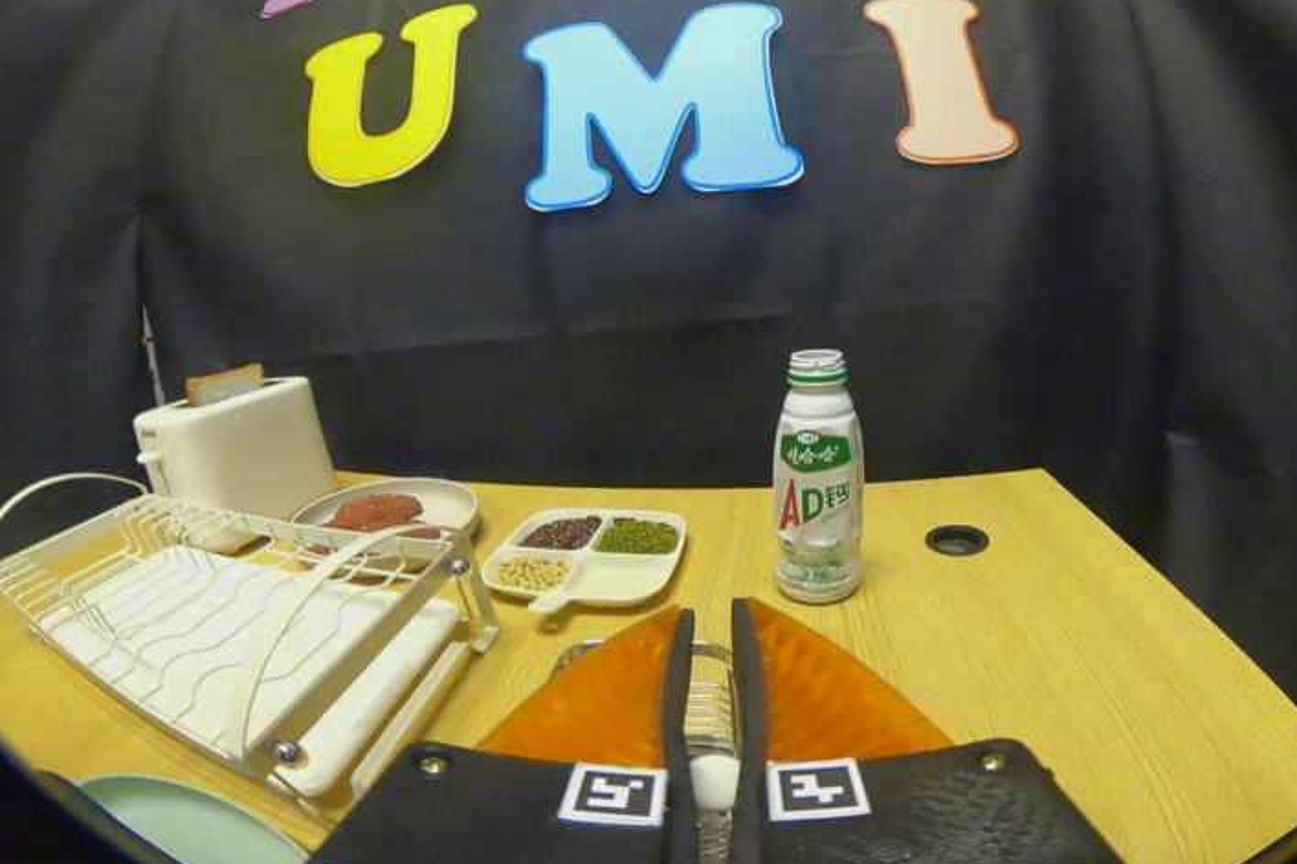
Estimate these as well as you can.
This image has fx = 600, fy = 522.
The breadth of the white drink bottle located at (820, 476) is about 5.8 cm.
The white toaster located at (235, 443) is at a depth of 44.3 cm.
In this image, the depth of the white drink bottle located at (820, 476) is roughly 36.4 cm.
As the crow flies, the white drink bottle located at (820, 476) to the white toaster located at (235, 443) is 54.5 cm.
